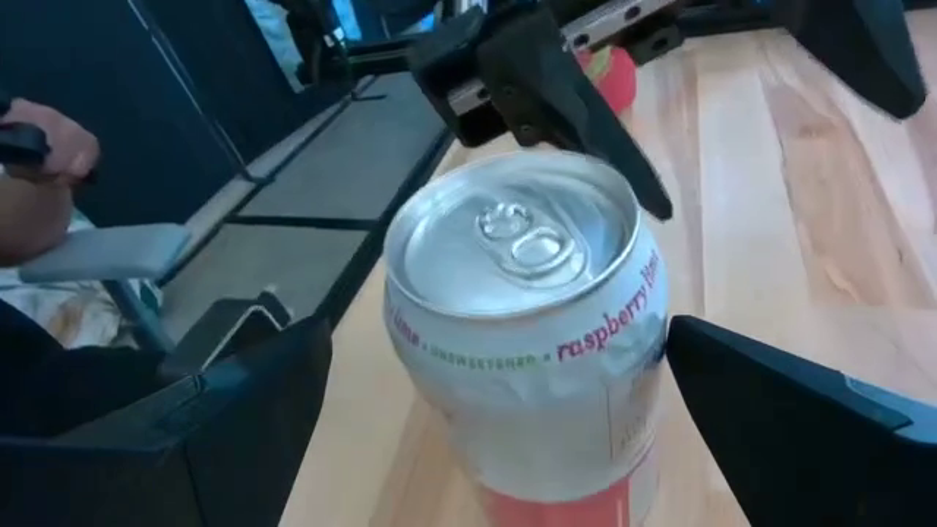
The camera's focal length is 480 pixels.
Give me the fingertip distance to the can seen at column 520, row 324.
0.8 in
